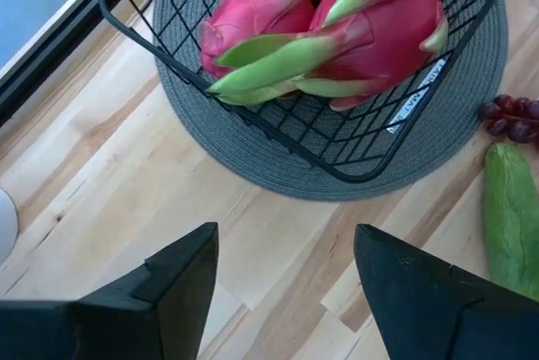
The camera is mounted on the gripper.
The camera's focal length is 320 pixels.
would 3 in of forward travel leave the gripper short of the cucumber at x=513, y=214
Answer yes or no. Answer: yes
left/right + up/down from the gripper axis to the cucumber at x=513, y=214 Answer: right: 0.210 m / down: 0.067 m
